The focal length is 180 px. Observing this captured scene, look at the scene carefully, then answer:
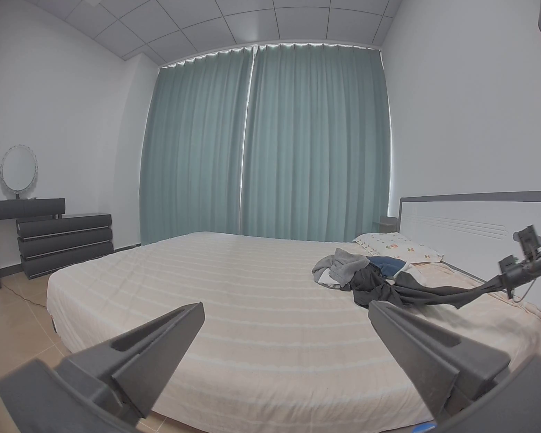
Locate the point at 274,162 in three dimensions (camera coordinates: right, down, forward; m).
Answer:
(0.040, -0.608, 1.963)

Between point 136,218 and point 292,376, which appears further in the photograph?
point 136,218

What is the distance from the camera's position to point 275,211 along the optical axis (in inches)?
78.79

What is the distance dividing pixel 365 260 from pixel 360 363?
1.649 feet

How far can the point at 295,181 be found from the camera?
1936 mm

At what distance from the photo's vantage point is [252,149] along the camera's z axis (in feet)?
6.551

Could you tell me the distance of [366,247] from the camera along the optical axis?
1270 mm

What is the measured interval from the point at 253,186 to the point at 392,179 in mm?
1569

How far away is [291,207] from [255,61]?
1.991 metres

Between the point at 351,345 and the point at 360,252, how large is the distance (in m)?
0.968

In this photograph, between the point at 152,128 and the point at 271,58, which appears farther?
the point at 152,128

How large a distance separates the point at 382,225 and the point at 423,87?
1.383 metres

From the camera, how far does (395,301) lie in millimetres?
469

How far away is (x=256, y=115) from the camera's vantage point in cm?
195.8

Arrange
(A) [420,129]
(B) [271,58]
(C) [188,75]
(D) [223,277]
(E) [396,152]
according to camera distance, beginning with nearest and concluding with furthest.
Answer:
(D) [223,277] → (A) [420,129] → (E) [396,152] → (B) [271,58] → (C) [188,75]

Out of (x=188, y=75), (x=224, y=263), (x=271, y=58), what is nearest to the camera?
(x=224, y=263)

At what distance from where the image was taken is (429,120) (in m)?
0.969

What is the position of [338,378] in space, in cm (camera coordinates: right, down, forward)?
(13.1, 32.6, 26.6)

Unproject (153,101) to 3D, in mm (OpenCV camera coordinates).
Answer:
(-1850, -1774, 2222)

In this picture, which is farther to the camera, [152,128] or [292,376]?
[152,128]

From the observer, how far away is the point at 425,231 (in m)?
1.028

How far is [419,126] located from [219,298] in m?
1.847

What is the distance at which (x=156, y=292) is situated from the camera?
0.561 meters
